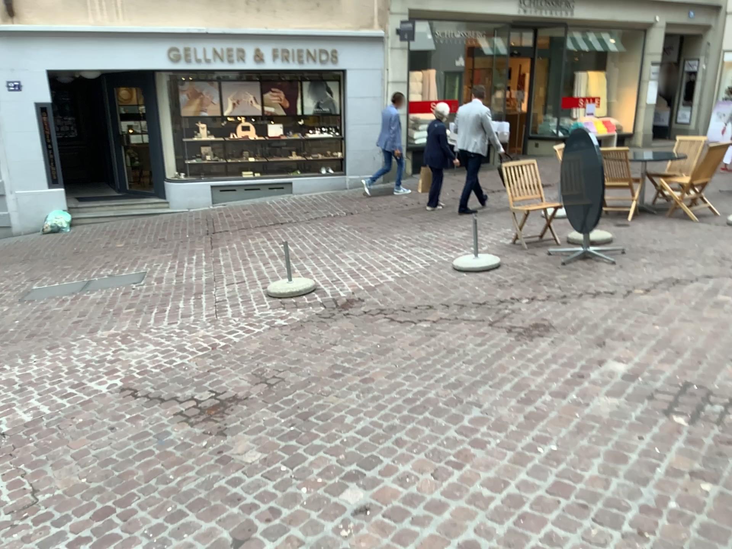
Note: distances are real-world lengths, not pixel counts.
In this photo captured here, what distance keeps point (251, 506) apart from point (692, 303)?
11.1 feet

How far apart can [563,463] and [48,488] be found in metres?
2.28

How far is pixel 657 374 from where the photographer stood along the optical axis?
320cm

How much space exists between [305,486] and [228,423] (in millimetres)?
807

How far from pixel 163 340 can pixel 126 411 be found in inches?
48.9

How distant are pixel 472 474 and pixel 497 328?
176 cm

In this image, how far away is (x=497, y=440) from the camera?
2.71 metres

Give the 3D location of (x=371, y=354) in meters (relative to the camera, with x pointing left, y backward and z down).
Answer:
(-0.08, -3.89, 0.52)

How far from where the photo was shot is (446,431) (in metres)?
2.83

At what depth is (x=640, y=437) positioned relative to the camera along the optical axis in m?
2.62

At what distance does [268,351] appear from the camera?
4160 millimetres

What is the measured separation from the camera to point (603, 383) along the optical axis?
10.4ft

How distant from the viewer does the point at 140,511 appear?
246 cm

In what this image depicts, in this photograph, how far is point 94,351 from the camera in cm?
457

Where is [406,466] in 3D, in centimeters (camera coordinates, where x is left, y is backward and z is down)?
(-20, -259, 82)

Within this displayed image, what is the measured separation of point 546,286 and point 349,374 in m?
2.13

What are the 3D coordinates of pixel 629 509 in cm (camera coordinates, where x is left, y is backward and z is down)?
(-97, -217, 85)

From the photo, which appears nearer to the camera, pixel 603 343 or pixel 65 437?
pixel 65 437

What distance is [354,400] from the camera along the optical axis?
3.26 m
